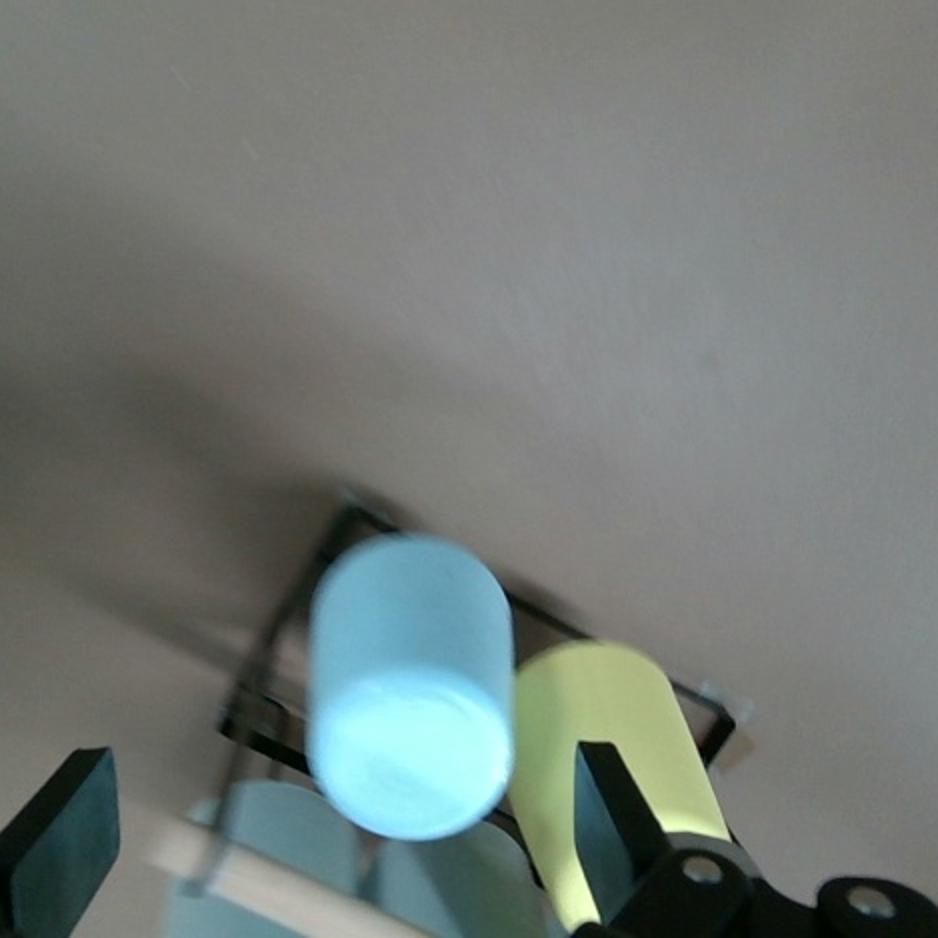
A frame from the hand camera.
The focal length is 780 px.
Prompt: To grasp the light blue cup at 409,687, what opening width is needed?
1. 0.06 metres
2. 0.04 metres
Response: 1. 0.06 metres

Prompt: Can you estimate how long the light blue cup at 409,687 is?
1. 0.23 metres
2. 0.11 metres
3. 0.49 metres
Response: 2. 0.11 metres

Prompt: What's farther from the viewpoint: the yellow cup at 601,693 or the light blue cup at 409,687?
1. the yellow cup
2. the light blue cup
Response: 1. the yellow cup

